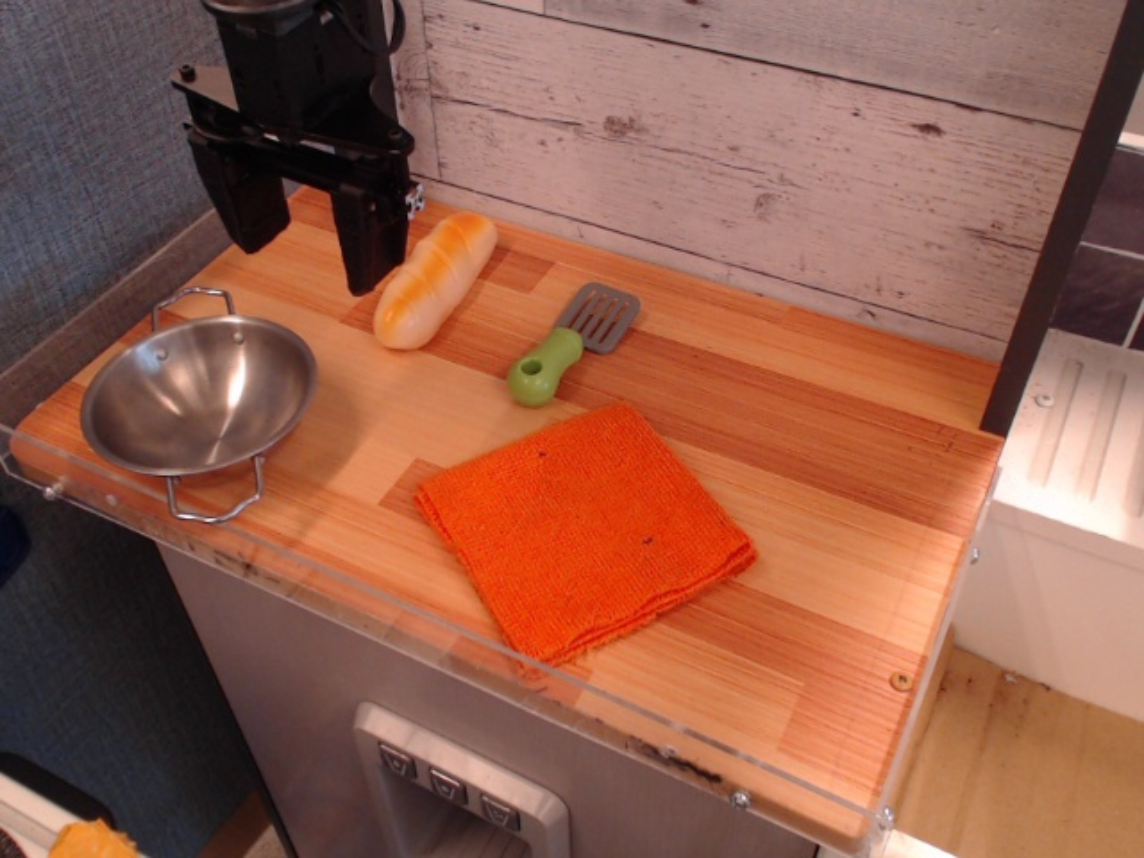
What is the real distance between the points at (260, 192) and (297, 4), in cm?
9.9
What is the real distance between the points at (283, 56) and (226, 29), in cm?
2.2
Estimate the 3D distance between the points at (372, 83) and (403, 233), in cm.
5.5
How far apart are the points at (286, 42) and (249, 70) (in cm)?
2.1
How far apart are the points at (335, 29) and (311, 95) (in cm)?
2.4
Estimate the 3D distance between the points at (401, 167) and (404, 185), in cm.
0.7
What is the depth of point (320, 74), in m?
0.370
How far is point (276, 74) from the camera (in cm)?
35.8
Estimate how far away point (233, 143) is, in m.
0.402
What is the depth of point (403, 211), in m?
0.380
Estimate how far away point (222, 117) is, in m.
0.399
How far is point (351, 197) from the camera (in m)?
0.374
